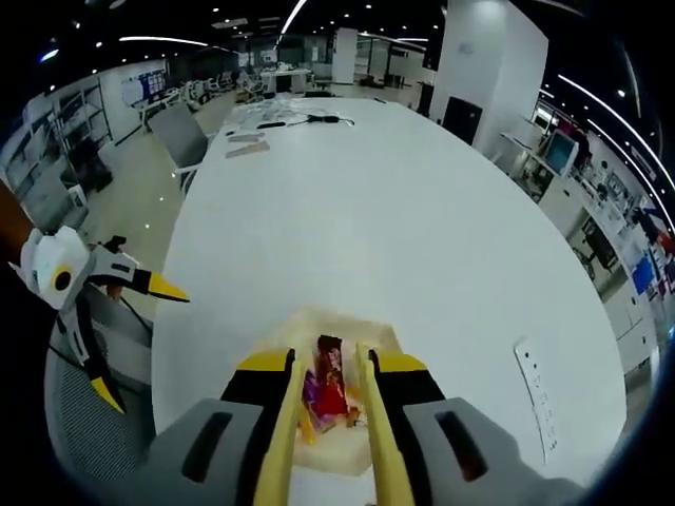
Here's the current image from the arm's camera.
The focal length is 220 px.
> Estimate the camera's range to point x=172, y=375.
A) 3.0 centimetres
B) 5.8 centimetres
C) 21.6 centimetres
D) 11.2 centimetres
C
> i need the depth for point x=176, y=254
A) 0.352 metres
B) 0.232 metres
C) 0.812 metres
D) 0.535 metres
A
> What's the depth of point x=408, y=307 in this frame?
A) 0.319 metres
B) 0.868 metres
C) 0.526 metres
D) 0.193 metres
A
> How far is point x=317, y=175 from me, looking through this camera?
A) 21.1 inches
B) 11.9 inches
A
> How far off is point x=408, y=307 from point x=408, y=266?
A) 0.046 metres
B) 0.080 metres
B
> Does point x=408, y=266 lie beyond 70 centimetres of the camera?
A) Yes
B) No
B
